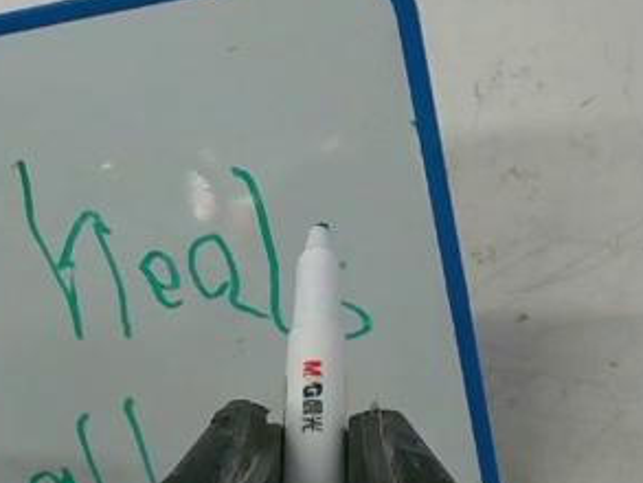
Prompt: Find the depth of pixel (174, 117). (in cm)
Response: 28.6

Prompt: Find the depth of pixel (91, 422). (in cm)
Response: 34.7

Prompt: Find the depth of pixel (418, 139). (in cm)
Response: 27.4

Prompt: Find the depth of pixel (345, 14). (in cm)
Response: 26.2

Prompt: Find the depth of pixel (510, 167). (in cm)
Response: 44.0

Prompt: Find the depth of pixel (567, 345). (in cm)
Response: 39.2

